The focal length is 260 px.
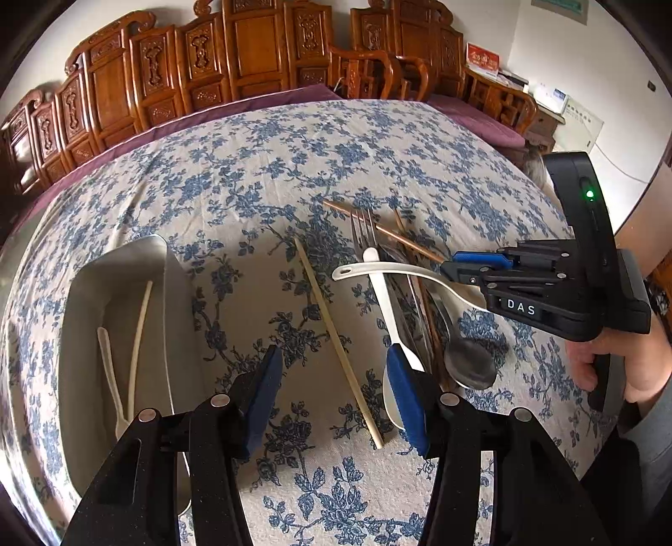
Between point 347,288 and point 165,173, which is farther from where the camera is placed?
point 165,173

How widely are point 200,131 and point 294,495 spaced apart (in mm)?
600

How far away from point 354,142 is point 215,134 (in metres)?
0.27

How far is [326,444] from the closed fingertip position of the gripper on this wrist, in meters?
0.07

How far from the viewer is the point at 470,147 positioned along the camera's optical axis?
1.367 ft

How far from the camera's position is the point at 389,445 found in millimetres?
151

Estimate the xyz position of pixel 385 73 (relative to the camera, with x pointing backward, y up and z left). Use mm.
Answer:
(-580, 647, -153)

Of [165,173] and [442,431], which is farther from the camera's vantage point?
[165,173]

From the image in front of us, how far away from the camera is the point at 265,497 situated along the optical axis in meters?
0.13

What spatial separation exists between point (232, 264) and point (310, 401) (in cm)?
14.2

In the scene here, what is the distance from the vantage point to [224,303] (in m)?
0.21

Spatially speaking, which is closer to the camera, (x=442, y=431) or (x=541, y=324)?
(x=442, y=431)

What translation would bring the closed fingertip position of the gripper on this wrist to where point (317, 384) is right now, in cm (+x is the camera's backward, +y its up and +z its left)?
(-4.4, -3.6, 1.3)

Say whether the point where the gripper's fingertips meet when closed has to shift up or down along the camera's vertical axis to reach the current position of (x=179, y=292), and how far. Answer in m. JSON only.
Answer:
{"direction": "up", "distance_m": 0.029}

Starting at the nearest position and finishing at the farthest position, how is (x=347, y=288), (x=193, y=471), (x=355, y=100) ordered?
1. (x=193, y=471)
2. (x=347, y=288)
3. (x=355, y=100)

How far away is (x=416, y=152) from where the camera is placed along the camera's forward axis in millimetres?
371

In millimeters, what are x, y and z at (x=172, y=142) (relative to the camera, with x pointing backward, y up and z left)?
(-398, 299, 339)

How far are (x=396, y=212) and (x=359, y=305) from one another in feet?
0.41

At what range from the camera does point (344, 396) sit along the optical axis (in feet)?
0.56

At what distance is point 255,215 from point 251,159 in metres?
0.14

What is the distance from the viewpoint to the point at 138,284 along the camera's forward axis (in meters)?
0.20

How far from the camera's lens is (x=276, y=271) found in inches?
8.90

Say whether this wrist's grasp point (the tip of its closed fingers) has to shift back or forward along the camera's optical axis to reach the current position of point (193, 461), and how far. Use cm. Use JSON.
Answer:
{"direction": "back", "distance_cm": 8.1}

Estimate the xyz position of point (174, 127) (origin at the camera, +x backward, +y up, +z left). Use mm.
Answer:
(-719, 616, 627)

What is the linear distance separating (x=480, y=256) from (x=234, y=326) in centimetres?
21.7

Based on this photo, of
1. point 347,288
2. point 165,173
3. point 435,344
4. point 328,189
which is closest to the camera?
point 435,344

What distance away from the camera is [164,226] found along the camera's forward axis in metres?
0.26
